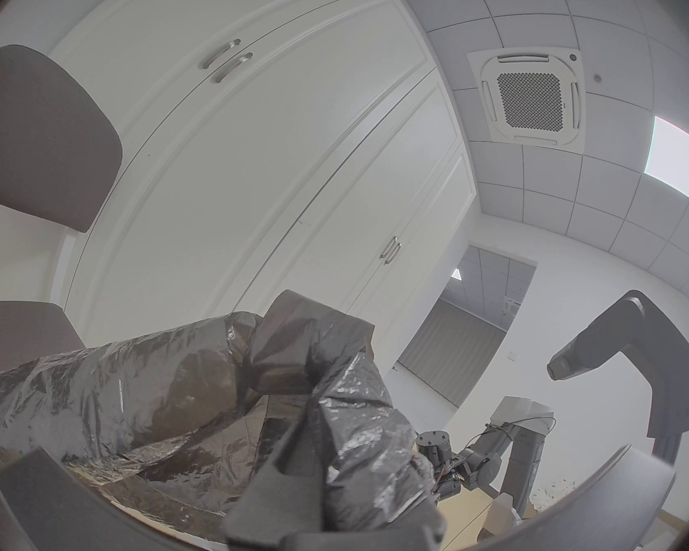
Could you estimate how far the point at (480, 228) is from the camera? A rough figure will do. roughly 107 inches
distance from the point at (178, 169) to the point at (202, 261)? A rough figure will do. roughly 9 inches
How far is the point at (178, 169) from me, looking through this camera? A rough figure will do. roughly 14 inches
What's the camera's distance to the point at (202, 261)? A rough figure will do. roughly 18 inches
